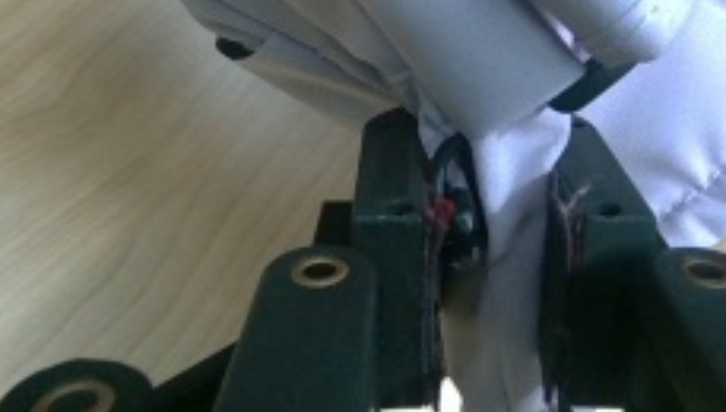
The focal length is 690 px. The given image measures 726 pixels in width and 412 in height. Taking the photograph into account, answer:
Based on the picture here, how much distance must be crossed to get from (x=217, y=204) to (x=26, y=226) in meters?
0.053

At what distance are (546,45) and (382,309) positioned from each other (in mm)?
36

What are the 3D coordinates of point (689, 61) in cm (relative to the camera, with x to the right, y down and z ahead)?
(5.2, -2.3, 10.4)

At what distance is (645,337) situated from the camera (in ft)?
0.246

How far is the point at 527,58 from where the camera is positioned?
0.262 ft

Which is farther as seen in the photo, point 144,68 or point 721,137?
point 144,68

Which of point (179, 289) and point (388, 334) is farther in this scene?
point (179, 289)

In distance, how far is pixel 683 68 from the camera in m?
0.104

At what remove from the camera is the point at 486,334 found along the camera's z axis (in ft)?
0.308

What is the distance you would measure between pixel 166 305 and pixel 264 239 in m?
0.034

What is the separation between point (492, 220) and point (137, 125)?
161 mm

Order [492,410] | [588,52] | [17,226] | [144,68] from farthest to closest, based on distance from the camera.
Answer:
[144,68] → [17,226] → [492,410] → [588,52]

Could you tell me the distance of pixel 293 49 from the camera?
0.108m

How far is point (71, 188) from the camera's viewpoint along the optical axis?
211 mm

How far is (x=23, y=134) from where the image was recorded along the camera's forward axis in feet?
0.698

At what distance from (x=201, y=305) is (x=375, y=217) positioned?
0.141m

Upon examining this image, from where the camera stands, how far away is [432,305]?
0.284 feet

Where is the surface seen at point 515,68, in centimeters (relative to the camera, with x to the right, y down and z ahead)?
(1.8, -1.7, 8.0)

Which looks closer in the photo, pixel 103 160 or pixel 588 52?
pixel 588 52

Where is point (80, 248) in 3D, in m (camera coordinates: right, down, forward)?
(-0.081, 0.012, 0.206)

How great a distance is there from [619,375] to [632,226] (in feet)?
0.062

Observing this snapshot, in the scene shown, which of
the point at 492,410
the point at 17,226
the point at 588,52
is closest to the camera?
the point at 588,52

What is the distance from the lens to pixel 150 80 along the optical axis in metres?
0.226
